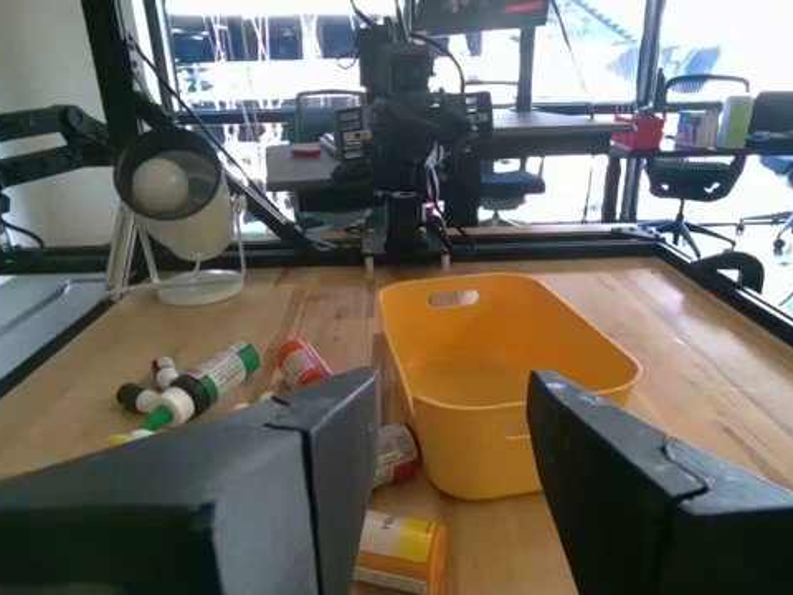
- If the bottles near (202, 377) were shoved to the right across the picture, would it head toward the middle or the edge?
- The middle
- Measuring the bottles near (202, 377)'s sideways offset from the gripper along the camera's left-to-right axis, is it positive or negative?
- Negative
